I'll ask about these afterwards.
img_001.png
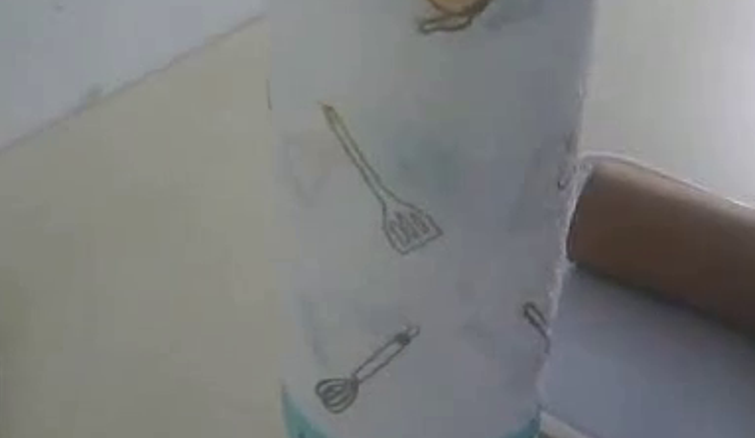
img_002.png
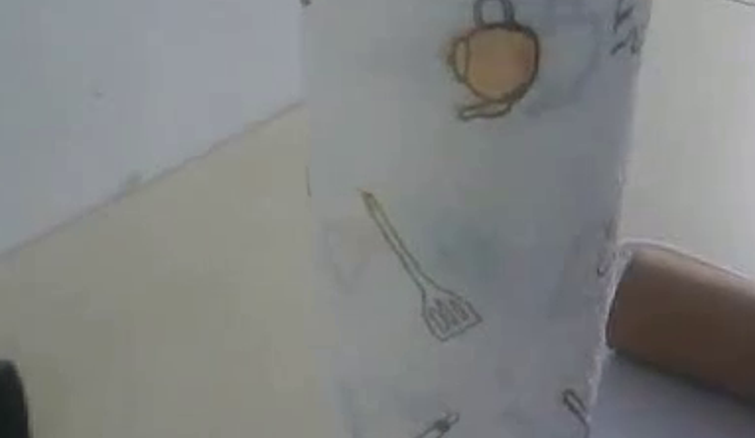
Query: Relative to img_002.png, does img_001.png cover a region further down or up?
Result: Down.
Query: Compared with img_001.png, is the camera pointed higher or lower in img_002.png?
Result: Higher.
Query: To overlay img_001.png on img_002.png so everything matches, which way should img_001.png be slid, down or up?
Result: Down.
